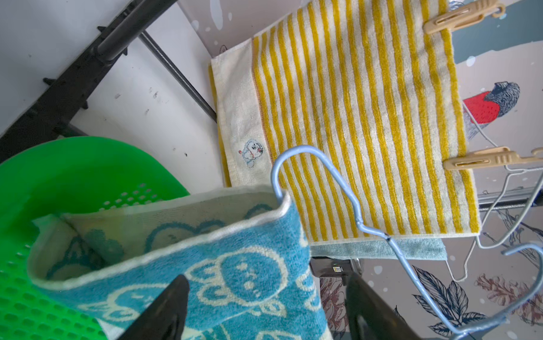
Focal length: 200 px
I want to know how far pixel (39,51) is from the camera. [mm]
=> 196
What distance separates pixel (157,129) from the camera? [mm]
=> 303
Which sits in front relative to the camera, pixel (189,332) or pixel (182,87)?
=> pixel (189,332)
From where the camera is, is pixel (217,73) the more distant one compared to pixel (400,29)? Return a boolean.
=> True
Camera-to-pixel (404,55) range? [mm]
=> 242
